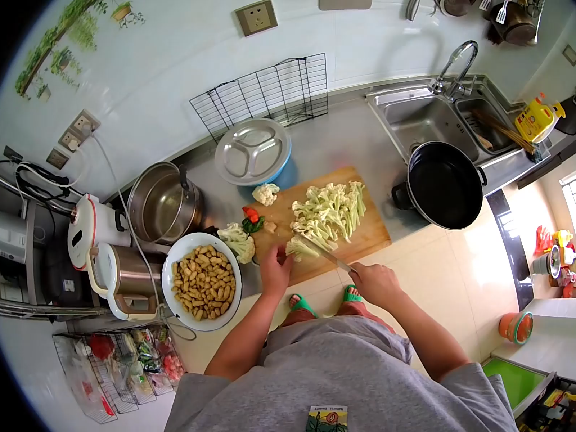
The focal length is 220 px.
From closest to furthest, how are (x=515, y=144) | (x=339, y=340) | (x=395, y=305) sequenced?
1. (x=339, y=340)
2. (x=395, y=305)
3. (x=515, y=144)

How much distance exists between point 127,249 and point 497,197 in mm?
2329

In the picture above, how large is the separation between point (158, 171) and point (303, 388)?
734 mm

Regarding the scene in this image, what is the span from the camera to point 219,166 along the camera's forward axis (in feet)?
1.993

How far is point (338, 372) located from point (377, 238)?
0.404 metres

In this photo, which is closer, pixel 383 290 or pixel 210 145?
pixel 383 290

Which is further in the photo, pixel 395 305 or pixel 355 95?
pixel 355 95

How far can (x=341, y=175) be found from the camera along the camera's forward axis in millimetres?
605

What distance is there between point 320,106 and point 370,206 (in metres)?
0.377

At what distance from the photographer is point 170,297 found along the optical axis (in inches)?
22.19

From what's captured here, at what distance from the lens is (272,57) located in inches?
19.11

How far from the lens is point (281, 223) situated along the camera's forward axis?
61.0 centimetres

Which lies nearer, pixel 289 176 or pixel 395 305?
pixel 395 305

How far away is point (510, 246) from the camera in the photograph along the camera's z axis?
40.52 inches

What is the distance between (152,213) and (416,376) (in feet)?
2.697

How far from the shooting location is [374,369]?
217mm

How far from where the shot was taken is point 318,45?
1.573 ft

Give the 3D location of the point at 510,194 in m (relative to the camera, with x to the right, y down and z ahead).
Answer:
(1.941, -0.201, 1.203)

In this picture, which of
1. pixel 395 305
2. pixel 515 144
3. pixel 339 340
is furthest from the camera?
pixel 515 144

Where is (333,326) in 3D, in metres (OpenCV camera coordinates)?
(0.085, 0.222, 0.398)

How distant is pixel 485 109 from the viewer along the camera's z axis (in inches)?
26.75

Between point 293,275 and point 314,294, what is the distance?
722mm

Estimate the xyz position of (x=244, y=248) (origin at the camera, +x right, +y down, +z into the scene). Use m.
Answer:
(-0.115, 0.085, 0.568)
